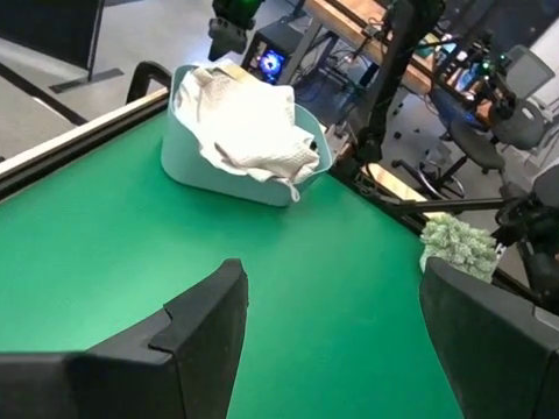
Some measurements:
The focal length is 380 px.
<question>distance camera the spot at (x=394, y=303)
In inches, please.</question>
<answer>26.7 in</answer>
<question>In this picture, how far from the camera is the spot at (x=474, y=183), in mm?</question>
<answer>3381 mm</answer>
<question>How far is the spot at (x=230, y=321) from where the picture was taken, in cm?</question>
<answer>8.5 cm</answer>
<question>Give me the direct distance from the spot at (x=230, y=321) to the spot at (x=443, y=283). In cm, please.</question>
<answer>5.1 cm</answer>
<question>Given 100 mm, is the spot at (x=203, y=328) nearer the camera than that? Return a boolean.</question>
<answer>True</answer>
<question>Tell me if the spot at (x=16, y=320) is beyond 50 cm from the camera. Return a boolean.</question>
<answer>False</answer>
